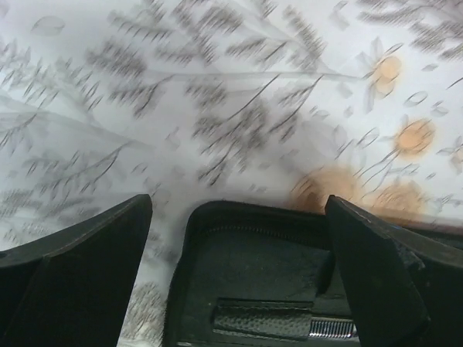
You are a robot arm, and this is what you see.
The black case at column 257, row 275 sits 4 cm from the gripper's fingertips.
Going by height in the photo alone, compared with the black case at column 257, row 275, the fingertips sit higher.
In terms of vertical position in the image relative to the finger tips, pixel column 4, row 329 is further down.
